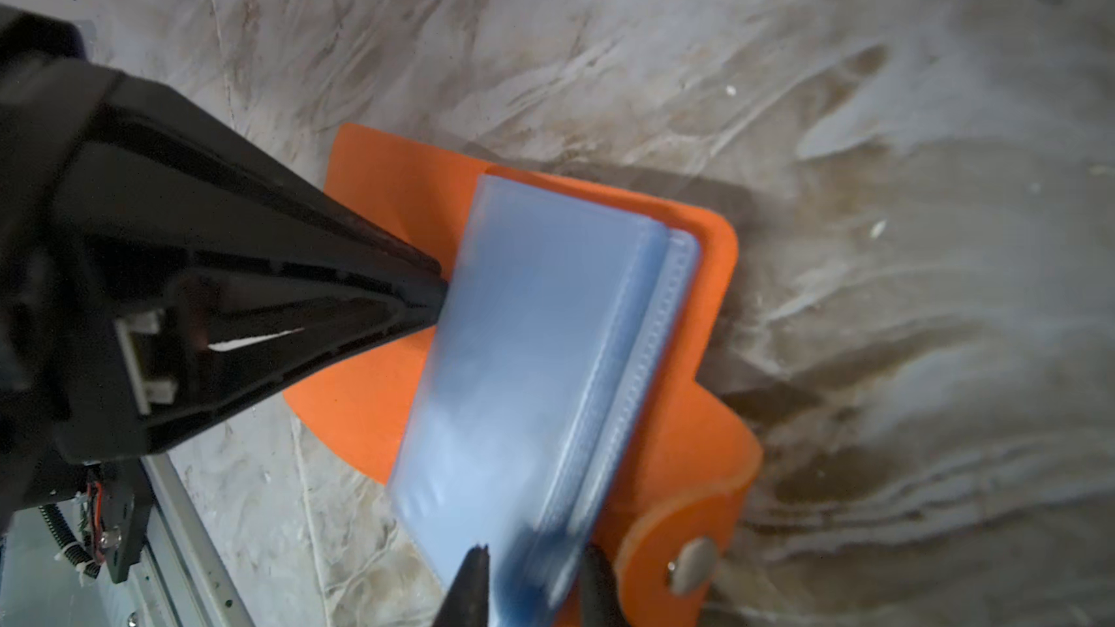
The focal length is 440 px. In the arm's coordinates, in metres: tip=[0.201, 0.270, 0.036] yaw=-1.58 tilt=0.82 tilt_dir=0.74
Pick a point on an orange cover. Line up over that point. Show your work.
Orange cover: pixel (689, 468)
Spot straight below the gripper: (531, 571)
Offset right in the image ~ 0.032 m
Offset up in the image ~ 0.022 m
Image right, in the arm's axes = (cos(yaw), sin(yaw)) = (cos(-1.58), sin(-1.58)) = (-0.009, -1.000)
Image up, in the arm's axes = (-sin(yaw), cos(yaw)) = (1.000, -0.009)
Move = offset right * image right + offset up * image up = 0.032 * (-0.009, -1.000) + 0.022 * (1.000, -0.009) = (0.022, -0.032) m
Goal = tip + move = (0.201, 0.270) + (0.022, -0.032) = (0.223, 0.238) m
Distance to move = sqrt(0.022**2 + (-0.032)**2) = 0.039 m
Lined up before moving (within 0.02 m)? 0.039 >= 0.02, so no
